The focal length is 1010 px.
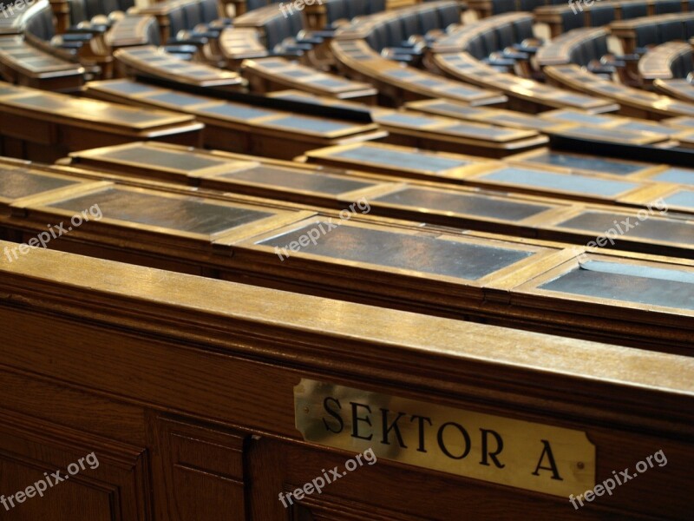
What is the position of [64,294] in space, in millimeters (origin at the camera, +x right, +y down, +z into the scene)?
(-392, 48, 1402)

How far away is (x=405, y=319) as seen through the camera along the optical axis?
1.25 metres

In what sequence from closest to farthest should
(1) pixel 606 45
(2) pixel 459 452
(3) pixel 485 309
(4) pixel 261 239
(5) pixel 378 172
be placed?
(2) pixel 459 452 → (3) pixel 485 309 → (4) pixel 261 239 → (5) pixel 378 172 → (1) pixel 606 45

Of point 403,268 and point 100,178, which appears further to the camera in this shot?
point 100,178

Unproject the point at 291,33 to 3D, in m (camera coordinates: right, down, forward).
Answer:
(-0.49, -1.97, 8.78)

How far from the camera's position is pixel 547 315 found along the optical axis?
173 centimetres

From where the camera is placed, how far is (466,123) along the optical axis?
414 centimetres

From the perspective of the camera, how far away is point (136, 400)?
4.54ft

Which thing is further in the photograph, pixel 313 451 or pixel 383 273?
pixel 383 273

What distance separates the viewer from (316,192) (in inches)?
108

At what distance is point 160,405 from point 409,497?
37 centimetres

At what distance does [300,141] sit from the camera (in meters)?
3.80

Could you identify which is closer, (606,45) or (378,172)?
(378,172)

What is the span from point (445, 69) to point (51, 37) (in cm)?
304

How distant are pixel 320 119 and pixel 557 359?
318 centimetres

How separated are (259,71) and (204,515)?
14.1ft

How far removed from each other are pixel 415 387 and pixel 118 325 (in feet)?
1.49

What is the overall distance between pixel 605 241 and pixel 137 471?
4.07 feet

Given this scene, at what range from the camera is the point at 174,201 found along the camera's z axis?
2.47m

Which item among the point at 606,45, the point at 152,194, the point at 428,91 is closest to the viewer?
the point at 152,194

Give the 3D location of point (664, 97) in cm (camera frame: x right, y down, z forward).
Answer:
(193, -99, 614)

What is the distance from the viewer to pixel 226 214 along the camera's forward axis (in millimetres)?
2336

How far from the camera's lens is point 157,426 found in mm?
1393
